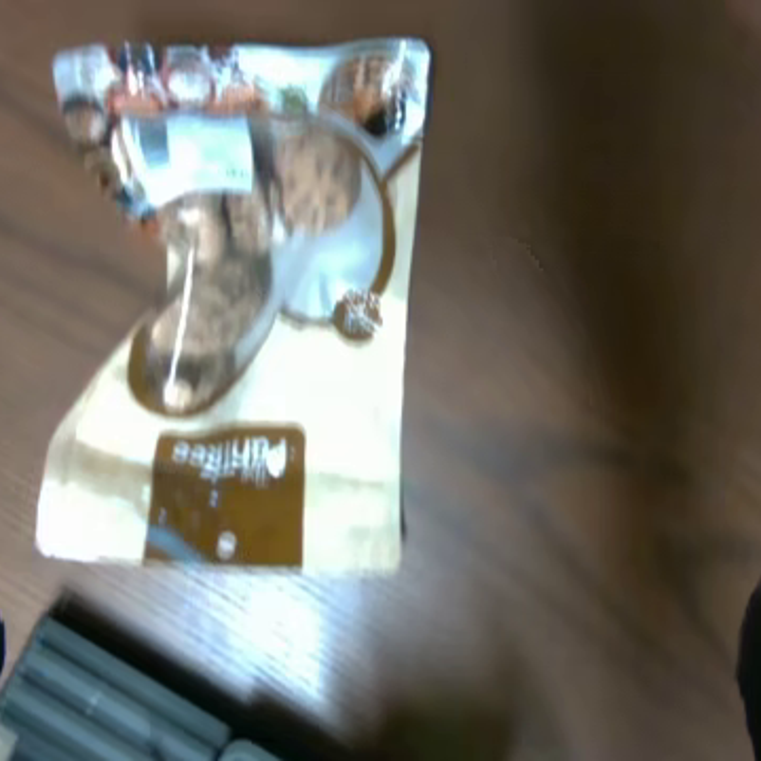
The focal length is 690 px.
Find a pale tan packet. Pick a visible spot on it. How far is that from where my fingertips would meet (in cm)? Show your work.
Where the fingertips would meet: at (317, 625), depth ≈ 9.5 cm
Pale tan packet: at (223, 457), depth ≈ 31.3 cm
Forward = object depth - fingertip depth = 31.3 - 9.5 = 21.8 cm
Right of the fingertips ≈ -4.5 cm
Down from the fingertips ≈ 0.0 cm
Straight-line distance = √(forward² + right² + down²) = √(21.8² + (-4.5)² + 0.0²) = 22.3 cm
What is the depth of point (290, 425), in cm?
31.7
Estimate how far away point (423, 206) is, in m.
0.314
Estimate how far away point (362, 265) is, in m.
0.314
